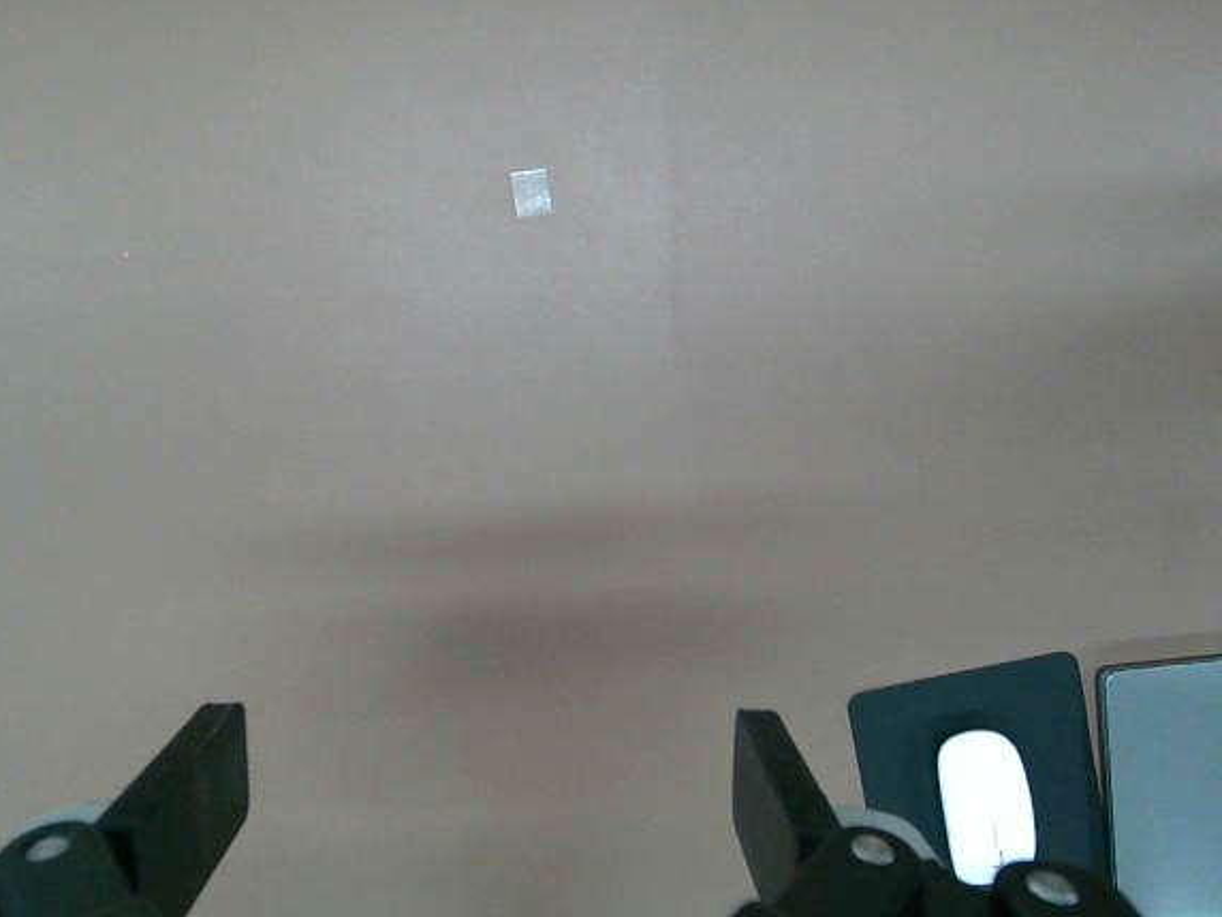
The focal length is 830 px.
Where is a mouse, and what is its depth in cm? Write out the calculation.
Location: (988, 800)
Endpoints: (942, 812), (1031, 799)
Apparent size = √((1031 - 942)² + (812 - 799)²) = 90 px
Real size ≈ 6.1 cm
Distance = focal length · real size / apparent size = 830 · 6.1 / 90 = 56.3 cm
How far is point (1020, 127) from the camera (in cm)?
54.0
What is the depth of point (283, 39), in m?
0.55
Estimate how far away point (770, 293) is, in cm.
55.5
